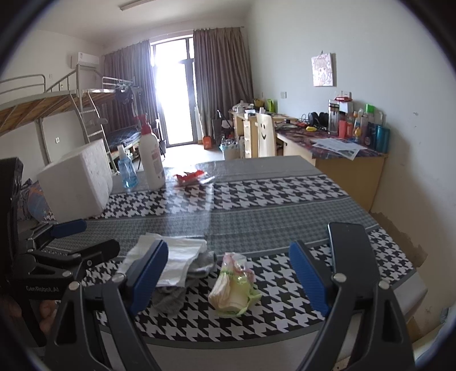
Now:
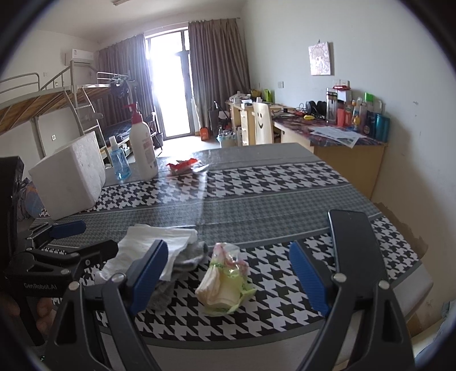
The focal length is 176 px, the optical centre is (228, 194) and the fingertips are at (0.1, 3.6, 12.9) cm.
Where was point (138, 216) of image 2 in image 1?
[148, 225]
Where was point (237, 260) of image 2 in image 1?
[245, 269]
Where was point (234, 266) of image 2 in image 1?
[242, 274]
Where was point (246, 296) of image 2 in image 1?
[253, 300]
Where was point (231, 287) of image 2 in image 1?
[240, 292]
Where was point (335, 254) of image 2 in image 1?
[333, 263]
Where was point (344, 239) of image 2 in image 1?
[342, 248]
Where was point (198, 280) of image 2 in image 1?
[208, 286]
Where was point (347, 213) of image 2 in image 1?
[346, 225]
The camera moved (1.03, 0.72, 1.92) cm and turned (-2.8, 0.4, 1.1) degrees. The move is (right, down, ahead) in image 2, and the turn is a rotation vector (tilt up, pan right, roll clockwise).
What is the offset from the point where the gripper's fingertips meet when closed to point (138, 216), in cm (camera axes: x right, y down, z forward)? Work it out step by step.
In image 1: (148, 225)
Lens distortion: too large to triangulate
Depth by eye ~ 29.4 cm
Right of the camera ~ -16.6 cm
Down from the camera ~ 4.0 cm
From the fingertips = (right, down, depth) - fingertips = (-16.6, 4.0, 29.4) - (0.1, 3.6, 12.9) = (-16.7, 0.4, 16.5) cm
Would the fingertips close on that exact spot? no
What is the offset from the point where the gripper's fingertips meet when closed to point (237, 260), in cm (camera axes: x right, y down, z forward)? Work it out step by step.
In image 1: (245, 269)
Lens distortion: small
Without the rotation = (245, 269) rotated by (2.8, -0.4, -1.1) degrees = (245, 259)
Disparity in x = 245 - 237 = 8 px, too small to triangulate
Depth by eye ~ 17.9 cm
Right of the camera ~ 1.0 cm
Down from the camera ~ 7.1 cm
From the fingertips = (right, down, depth) - fingertips = (1.0, 7.1, 17.9) - (0.1, 3.6, 12.9) = (0.9, 3.5, 5.0) cm
Would the fingertips close on that exact spot? no
